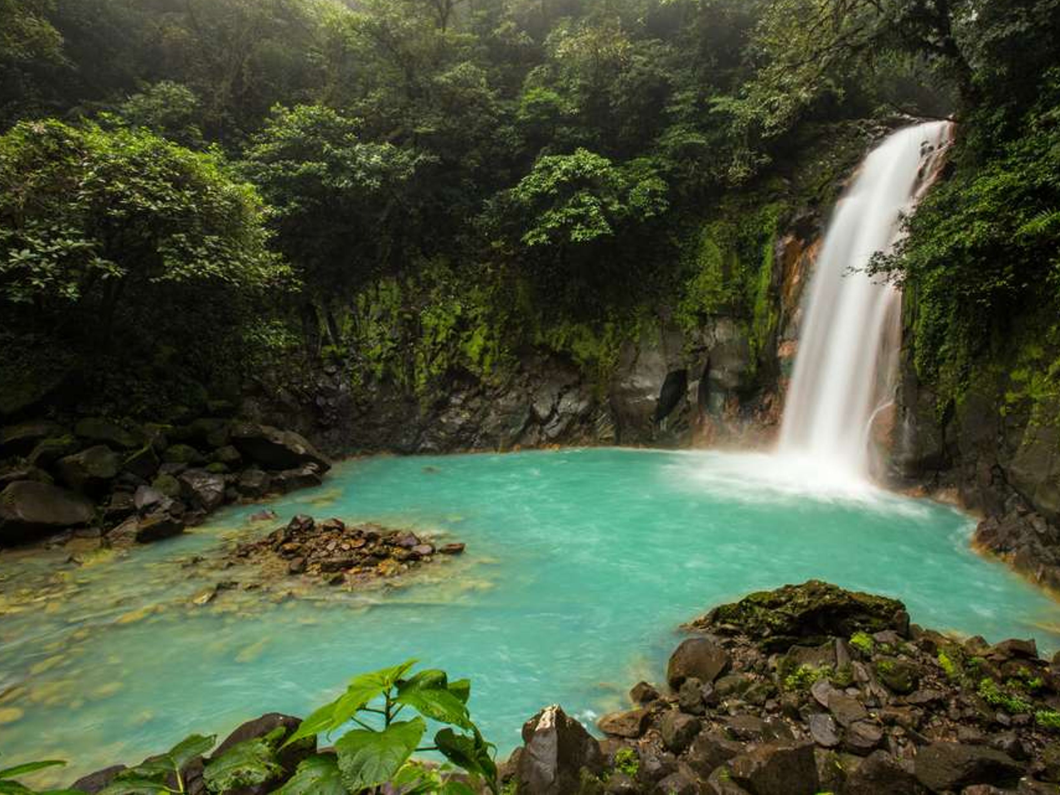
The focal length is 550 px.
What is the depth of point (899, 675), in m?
4.109
